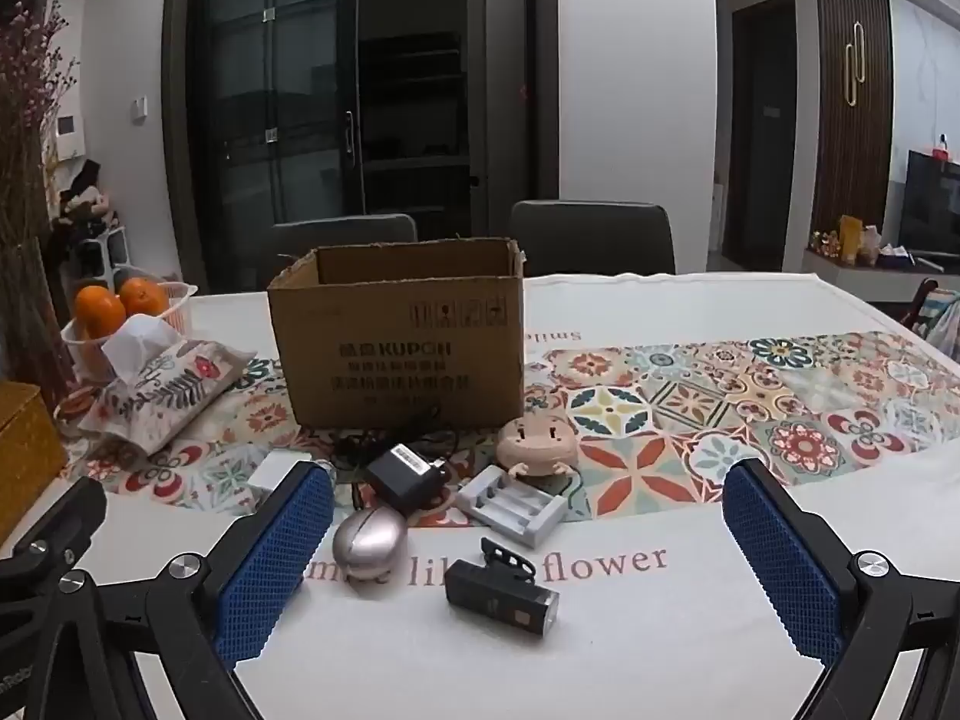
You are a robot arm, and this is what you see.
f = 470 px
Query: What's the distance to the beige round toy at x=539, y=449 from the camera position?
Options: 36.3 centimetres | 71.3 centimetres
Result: 36.3 centimetres
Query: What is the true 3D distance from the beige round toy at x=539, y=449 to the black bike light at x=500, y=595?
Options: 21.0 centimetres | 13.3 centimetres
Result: 13.3 centimetres
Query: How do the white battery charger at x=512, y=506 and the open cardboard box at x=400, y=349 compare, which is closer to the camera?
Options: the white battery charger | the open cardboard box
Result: the white battery charger
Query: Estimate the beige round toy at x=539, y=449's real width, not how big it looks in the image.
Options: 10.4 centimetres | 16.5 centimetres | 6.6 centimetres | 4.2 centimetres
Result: 6.6 centimetres
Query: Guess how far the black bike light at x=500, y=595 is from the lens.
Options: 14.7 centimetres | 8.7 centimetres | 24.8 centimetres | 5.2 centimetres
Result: 24.8 centimetres
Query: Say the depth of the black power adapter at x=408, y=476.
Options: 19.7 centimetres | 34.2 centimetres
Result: 34.2 centimetres
